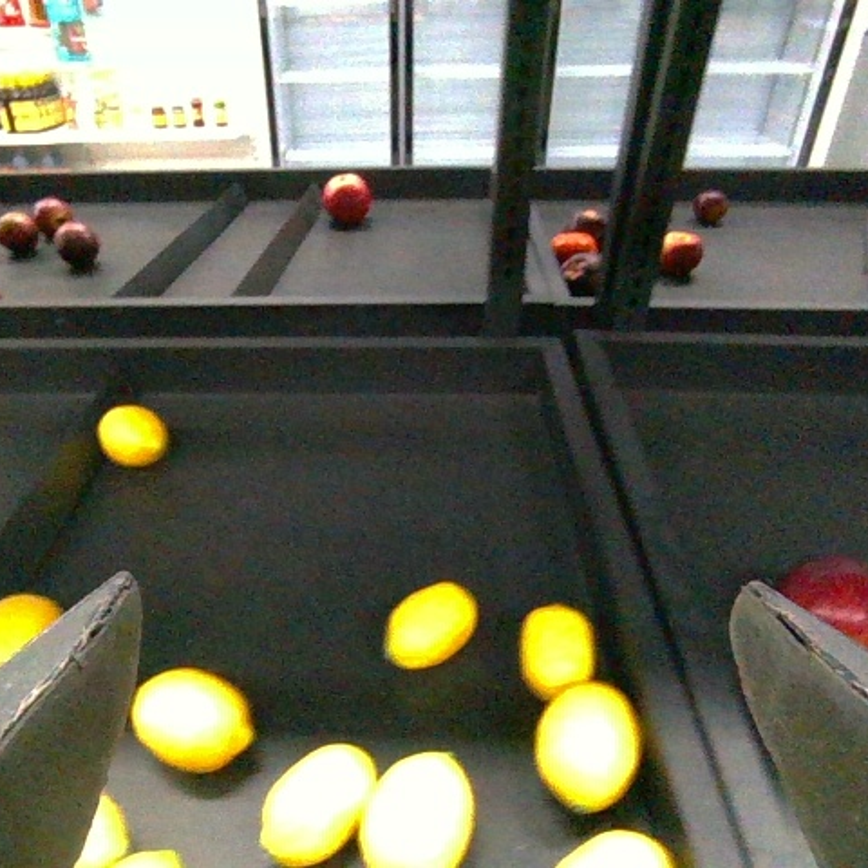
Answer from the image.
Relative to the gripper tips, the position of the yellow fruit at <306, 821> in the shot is lower.
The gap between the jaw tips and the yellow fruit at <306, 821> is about 15.7in.
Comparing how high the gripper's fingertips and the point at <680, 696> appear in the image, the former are higher.
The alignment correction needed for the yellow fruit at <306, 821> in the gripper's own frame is 2.0in to the left and 13.8in down.
